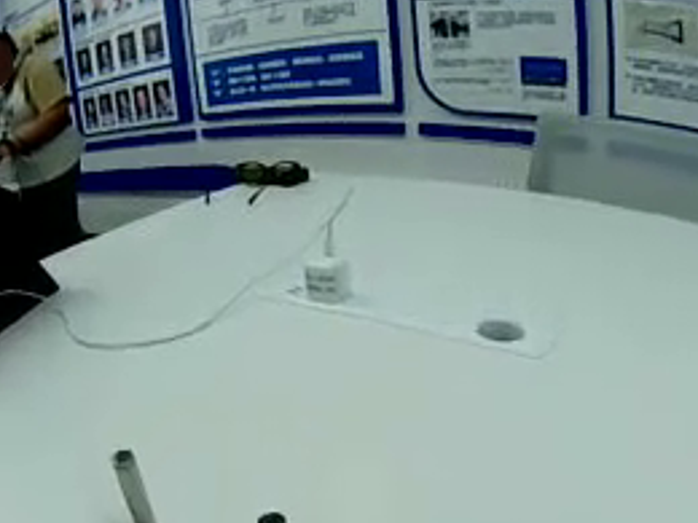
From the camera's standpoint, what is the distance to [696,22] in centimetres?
158.5

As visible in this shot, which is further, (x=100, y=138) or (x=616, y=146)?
(x=100, y=138)

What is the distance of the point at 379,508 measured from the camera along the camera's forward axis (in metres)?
0.28

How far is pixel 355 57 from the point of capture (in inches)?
93.13

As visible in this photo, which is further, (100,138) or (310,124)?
(100,138)

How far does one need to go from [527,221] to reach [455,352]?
17.21 inches

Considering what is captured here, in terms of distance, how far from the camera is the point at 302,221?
0.84 metres

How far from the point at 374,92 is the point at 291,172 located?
141.4 centimetres

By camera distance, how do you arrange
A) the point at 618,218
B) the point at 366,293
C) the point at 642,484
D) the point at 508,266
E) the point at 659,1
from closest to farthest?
the point at 642,484 < the point at 366,293 < the point at 508,266 < the point at 618,218 < the point at 659,1

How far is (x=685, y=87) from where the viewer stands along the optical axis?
1.69 m

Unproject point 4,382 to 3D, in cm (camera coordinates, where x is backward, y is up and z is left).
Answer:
(-43.4, -9.6, 31.2)

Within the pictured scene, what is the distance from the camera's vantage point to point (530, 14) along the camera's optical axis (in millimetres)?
1915

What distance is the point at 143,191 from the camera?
3.42 meters

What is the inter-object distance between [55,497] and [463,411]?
0.27 metres

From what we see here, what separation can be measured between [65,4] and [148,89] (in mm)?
1056

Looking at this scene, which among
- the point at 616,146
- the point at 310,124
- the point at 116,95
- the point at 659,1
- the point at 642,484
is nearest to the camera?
the point at 642,484

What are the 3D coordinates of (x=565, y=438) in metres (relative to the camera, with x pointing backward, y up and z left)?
(-0.325, -0.106, -0.138)

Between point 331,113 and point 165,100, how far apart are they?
3.640 ft

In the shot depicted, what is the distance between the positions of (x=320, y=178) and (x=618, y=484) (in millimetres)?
981

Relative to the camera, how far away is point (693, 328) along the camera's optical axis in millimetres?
471

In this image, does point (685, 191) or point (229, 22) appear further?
point (229, 22)

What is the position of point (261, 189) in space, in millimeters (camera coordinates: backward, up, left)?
(-1119, 148, 171)

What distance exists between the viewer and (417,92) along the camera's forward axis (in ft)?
7.49
